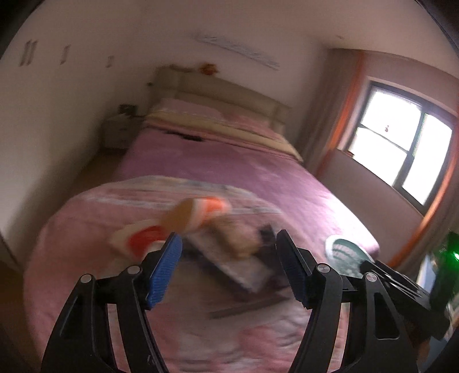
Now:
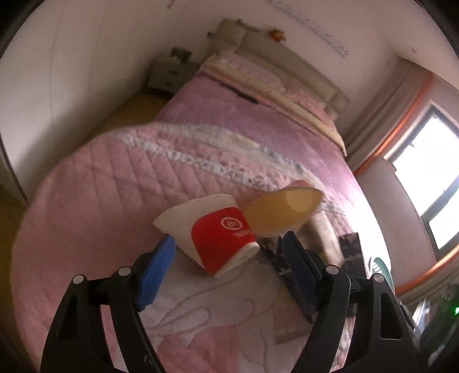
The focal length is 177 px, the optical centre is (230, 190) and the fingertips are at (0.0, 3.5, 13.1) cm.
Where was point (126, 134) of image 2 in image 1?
[88, 194]
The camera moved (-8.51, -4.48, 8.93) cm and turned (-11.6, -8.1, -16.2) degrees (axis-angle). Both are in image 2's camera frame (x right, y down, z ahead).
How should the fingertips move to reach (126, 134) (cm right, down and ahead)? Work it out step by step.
In image 1: (88, 194)
Lens distortion: too large to triangulate
Estimated depth ≈ 20.2 cm
Right of the camera ≈ -14.1 cm
Down from the camera ≈ -7.5 cm
From the fingertips = (right, down, depth) − fingertips = (-14.1, -7.5, 20.2) − (0.0, 3.5, 13.1) = (-14.1, -11.0, 7.1) cm
Between the fingers? no
